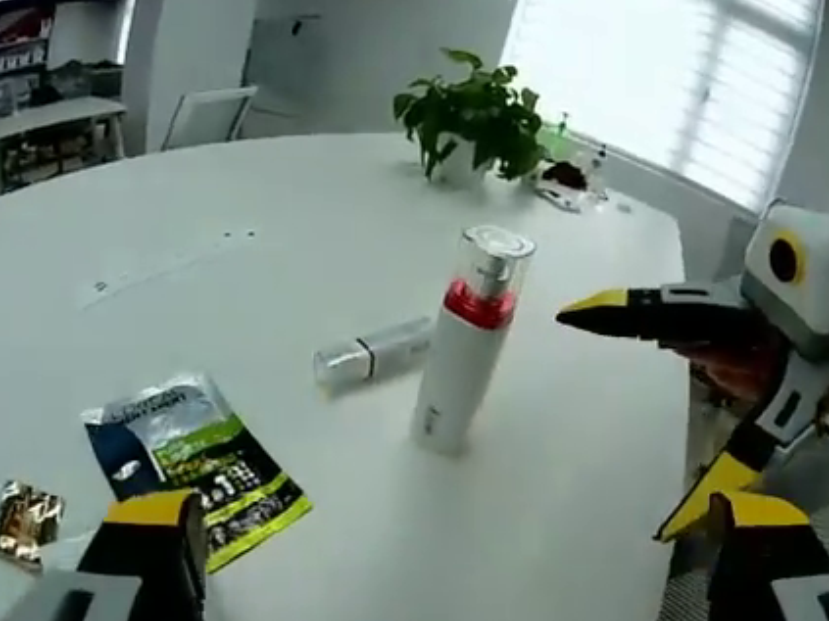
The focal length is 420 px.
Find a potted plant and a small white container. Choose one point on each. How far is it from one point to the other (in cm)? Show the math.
Potted plant: at (477, 126), depth ≈ 85.4 cm
Small white container: at (481, 298), depth ≈ 23.9 cm
Difference in the image plane ≈ 40.5 cm
Depth difference = 85.4 - 23.9 = 61.5 cm
Straight-line distance = √(difference in the image plane² + depth difference²) = √(40.5² + 61.5²) = 73.6 cm
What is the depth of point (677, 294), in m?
0.240
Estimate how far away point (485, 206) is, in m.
0.905
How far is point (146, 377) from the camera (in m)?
0.268
